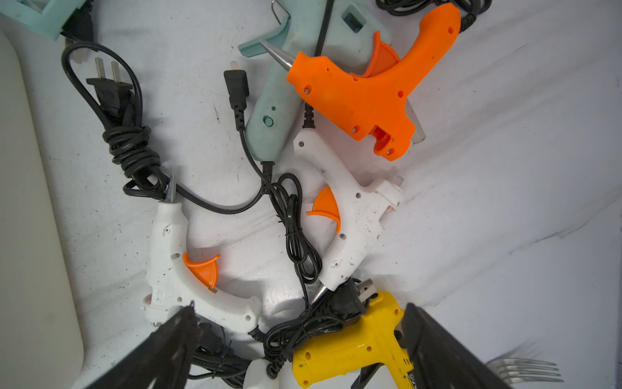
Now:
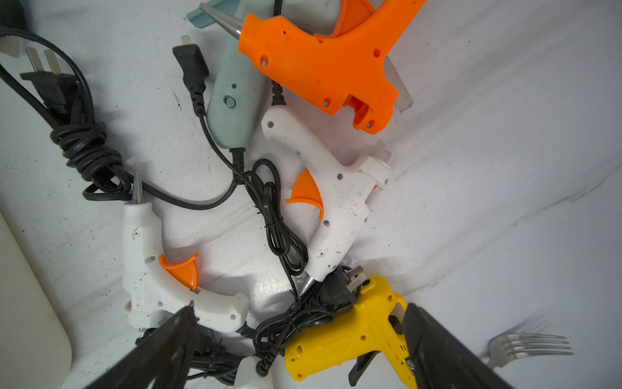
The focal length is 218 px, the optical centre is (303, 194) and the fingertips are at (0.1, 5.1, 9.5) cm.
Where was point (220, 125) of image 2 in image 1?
[257, 140]
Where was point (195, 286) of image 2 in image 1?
[213, 285]
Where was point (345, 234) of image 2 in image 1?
[359, 248]
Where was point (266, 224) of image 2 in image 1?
[286, 232]
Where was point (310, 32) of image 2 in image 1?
[346, 71]
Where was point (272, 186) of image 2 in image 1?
[295, 198]
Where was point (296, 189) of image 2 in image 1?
[317, 203]
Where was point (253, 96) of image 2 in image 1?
[288, 118]
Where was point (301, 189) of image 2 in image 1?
[322, 203]
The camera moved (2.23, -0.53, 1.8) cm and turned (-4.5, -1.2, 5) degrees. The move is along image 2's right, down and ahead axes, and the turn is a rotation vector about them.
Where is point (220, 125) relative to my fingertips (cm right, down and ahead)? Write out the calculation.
Match in image 1: (257, 140)
Lens distortion: small
With the camera's turn undone = (257, 140) rotated by (4.5, 1.2, -5) degrees = (255, 126)
Parallax in x = 255 - 220 = 35 px
Pixels from centre = 255 - 303 = -48 px
Depth = (focal length * move right - pixels from centre * move ahead) / parallax = (218 * 2.23 - (-48) * 1.8) / 35 = (486.14 - (-86.4)) / 35 = 572.54 / 35 = 16.4 cm
Right of the camera ≈ -6.2 cm
Down from the camera ≈ -4.8 cm
From the fingertips = (right, down, depth) - fingertips = (-6.2, -4.8, 16.4) - (0.1, 5.1, 9.5) = (-6.3, -9.9, 6.9) cm
Would the fingertips close on that exact spot? no
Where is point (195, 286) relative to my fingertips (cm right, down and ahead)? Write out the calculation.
Match in image 1: (213, 285)
Lens distortion: small
With the camera's turn undone = (213, 285) rotated by (4.5, 1.2, -5) degrees = (228, 272)
Parallax in x = 228 - 195 = 33 px
Pixels from centre = 228 - 303 = -75 px
Depth = (focal length * move right - pixels from centre * move ahead) / parallax = (218 * 2.23 - (-75) * 1.8) / 33 = (486.14 - (-135)) / 33 = 621.14 / 33 = 18.8 cm
Right of the camera ≈ -9.3 cm
Down from the camera ≈ 7.4 cm
From the fingertips = (right, down, depth) - fingertips = (-9.3, 7.4, 18.8) - (0.1, 5.1, 9.5) = (-9.4, 2.3, 9.3) cm
Would the fingertips close on that exact spot? no
